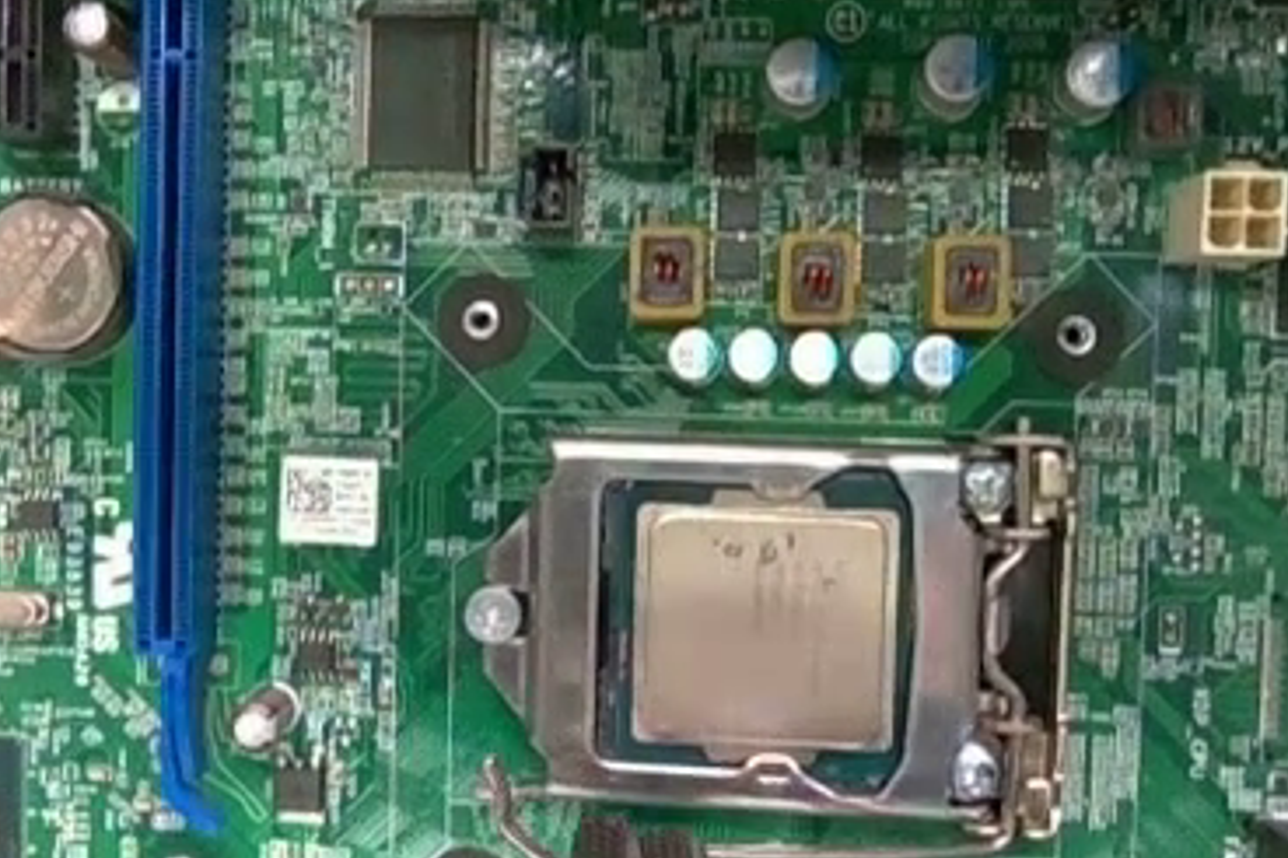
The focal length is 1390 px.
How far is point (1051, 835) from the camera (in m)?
0.174
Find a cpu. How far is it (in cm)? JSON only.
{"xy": [764, 618], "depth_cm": 17.4}
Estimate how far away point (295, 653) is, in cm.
18.5
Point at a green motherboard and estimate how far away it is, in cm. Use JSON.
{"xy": [509, 243], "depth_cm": 18.1}
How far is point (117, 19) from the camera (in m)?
0.175
